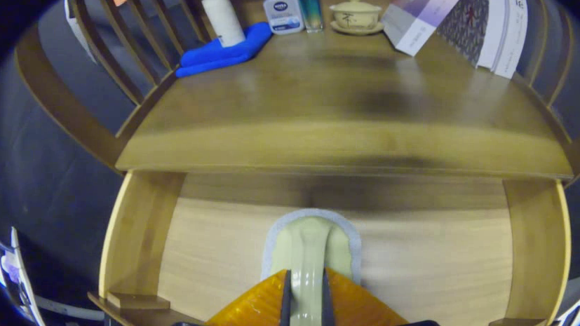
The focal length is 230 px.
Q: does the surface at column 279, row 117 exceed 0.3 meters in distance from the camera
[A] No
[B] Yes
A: A
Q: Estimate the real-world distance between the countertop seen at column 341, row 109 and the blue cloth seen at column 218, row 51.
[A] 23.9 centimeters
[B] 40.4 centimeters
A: A
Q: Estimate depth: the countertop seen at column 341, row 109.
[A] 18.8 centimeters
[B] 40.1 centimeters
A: A
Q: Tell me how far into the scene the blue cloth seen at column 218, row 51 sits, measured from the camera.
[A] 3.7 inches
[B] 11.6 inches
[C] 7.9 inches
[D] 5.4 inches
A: B
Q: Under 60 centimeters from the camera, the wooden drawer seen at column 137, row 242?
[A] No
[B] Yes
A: B
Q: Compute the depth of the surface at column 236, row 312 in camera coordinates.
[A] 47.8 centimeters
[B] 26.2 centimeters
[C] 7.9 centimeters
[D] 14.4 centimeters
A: C
